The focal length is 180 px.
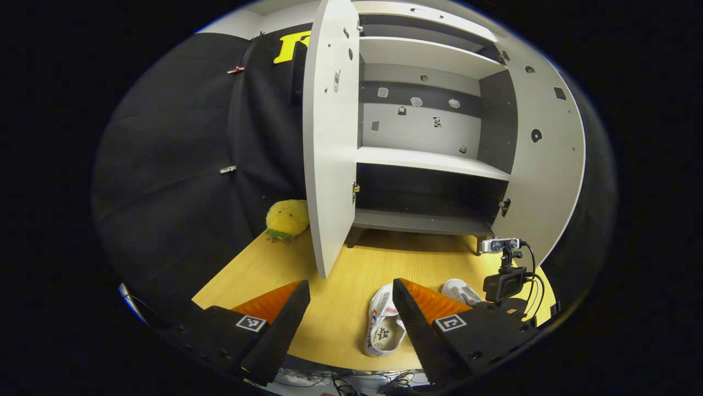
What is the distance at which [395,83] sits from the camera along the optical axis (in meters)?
0.540

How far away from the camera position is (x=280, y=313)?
0.085 m

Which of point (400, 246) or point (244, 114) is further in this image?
point (244, 114)

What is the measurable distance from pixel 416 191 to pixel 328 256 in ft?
1.748

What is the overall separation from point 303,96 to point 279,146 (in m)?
0.715

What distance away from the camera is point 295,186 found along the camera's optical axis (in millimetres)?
881

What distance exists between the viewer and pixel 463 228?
436 millimetres

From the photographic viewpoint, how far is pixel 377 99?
1.934ft

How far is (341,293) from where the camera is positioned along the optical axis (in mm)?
377

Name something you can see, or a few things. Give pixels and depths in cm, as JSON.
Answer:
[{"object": "yellow plush toy", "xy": [286, 216], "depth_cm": 56.6}]

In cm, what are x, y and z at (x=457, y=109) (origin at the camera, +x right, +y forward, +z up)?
(42.8, 52.7, 41.1)

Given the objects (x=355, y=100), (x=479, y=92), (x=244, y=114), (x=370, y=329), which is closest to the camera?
(x=370, y=329)

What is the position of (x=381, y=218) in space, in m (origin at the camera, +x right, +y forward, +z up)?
(0.085, 0.500, -0.062)

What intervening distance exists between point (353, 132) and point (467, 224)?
1.461 feet

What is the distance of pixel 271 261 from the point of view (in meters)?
0.469

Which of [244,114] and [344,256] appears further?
[244,114]

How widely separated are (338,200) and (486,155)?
23.49 inches

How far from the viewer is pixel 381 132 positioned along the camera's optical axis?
65.0cm
